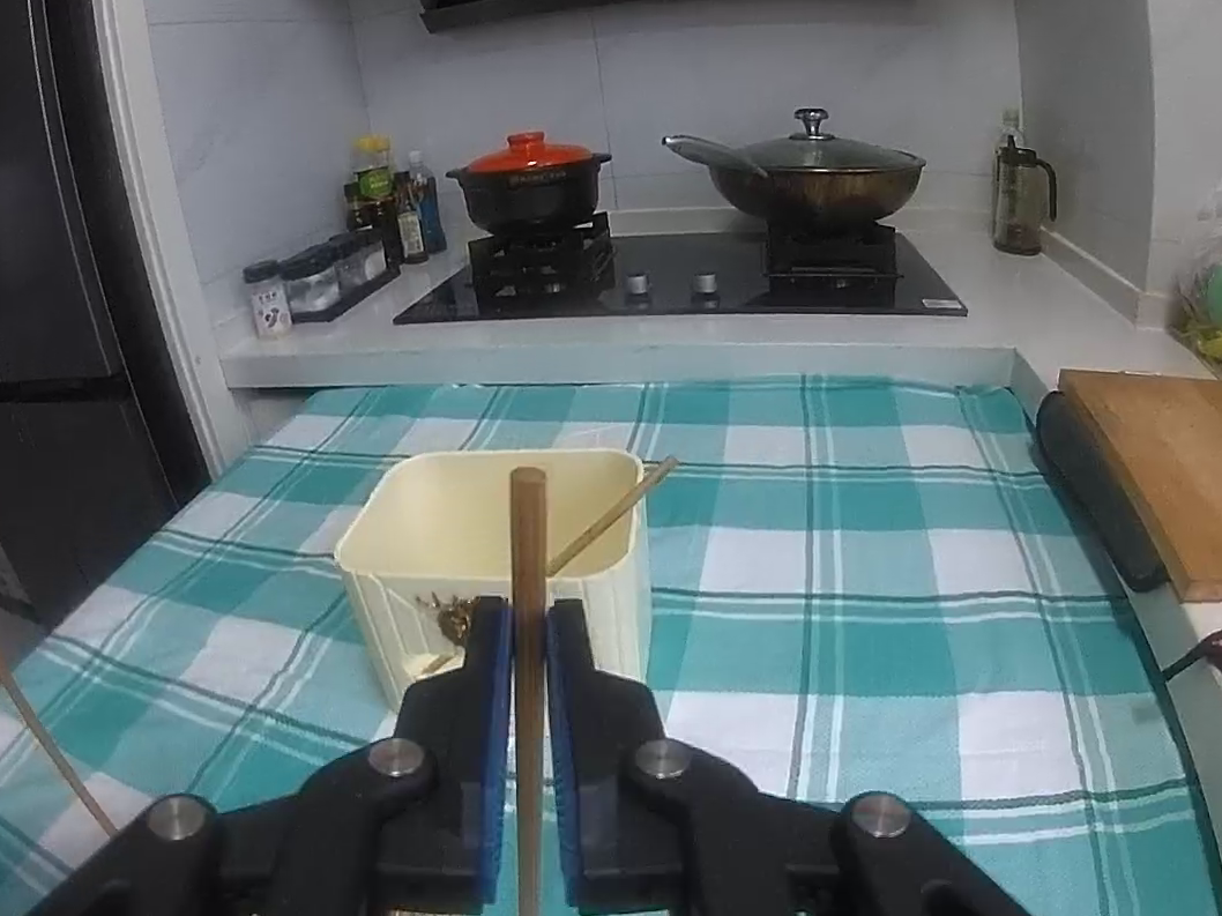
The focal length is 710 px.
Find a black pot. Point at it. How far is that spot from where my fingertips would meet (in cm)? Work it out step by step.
Where the fingertips would meet: pixel (529, 623), depth ≈ 12.9 cm
Black pot: pixel (533, 200), depth ≈ 96.4 cm
Ahead = object depth − fingertip depth = 96.4 − 12.9 = 83.5 cm
Right of the fingertips ≈ 1.2 cm
Down from the fingertips ≈ -35.6 cm
Total distance = √(ahead² + right² + down²) = √(83.5² + 1.2² + (-35.6)²) = 90.8 cm
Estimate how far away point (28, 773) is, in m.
0.37
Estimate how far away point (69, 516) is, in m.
1.19
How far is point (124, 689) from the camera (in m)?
0.45
